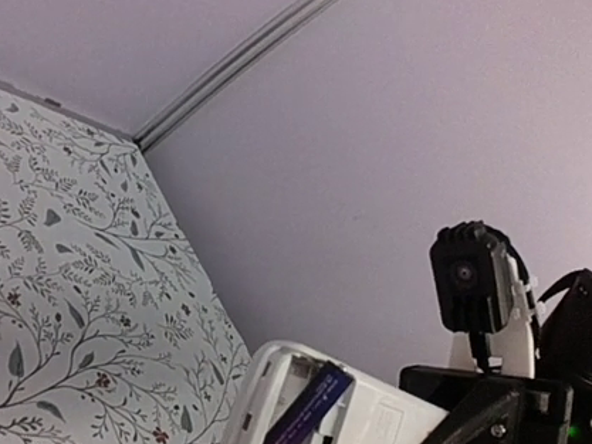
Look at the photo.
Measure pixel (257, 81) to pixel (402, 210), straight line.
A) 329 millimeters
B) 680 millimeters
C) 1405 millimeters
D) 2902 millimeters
A)

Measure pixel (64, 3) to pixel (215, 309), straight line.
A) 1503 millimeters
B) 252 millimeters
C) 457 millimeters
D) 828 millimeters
C)

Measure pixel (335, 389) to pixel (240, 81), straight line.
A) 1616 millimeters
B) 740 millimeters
B)

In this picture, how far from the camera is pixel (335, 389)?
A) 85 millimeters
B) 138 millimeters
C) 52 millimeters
B)

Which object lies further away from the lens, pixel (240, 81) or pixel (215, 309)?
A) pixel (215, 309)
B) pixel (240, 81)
B)

